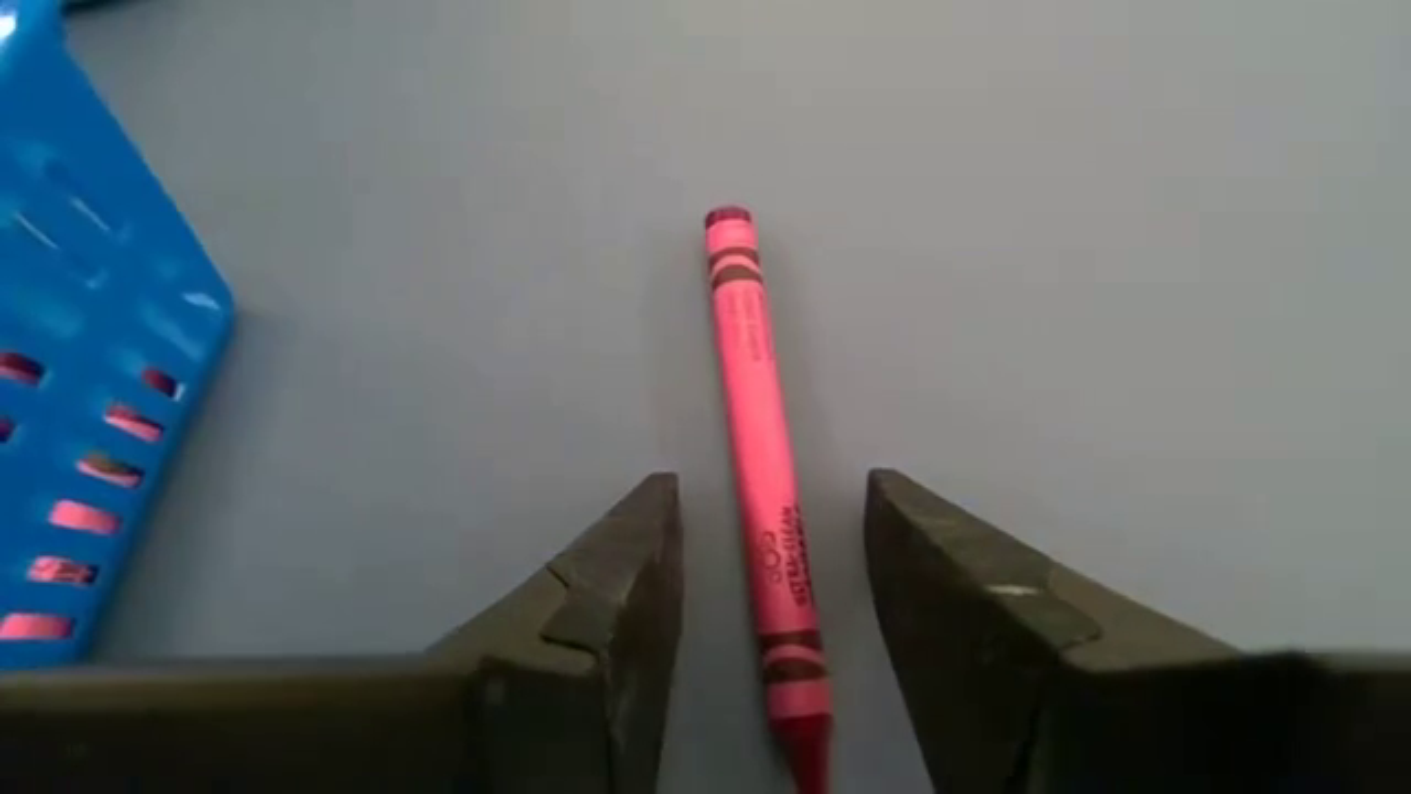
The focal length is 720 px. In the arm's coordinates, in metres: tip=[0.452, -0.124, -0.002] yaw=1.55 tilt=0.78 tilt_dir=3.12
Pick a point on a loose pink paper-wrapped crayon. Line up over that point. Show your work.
Loose pink paper-wrapped crayon: pixel (759, 473)
Where the gripper would land: (770, 515)
Offset right in the image ~ -0.002 m
Offset up in the image ~ 0.004 m
Image right, in the arm's axes = (cos(yaw), sin(yaw)) = (cos(1.55), sin(1.55)) = (0.021, 1.000)
Image up, in the arm's axes = (-sin(yaw), cos(yaw)) = (-1.000, 0.021)
Move = offset right * image right + offset up * image up = -0.002 * (0.021, 1.000) + 0.004 * (-1.000, 0.021) = (-0.004, -0.002) m
Goal = tip + move = (0.452, -0.124) + (-0.004, -0.002) = (0.448, -0.126) m
Distance to move = sqrt((-0.004)**2 + (-0.002)**2) = 0.004 m
Lined up to begin with (within 0.02 m)? 0.004 < 0.02, so yes
